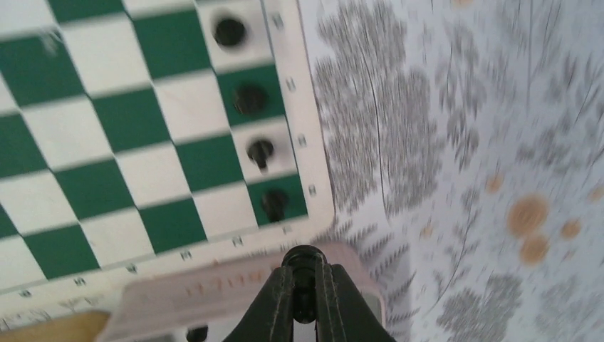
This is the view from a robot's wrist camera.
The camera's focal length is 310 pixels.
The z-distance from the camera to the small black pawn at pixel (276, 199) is 0.22 meters.
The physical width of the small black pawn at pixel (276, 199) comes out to 0.02 meters.
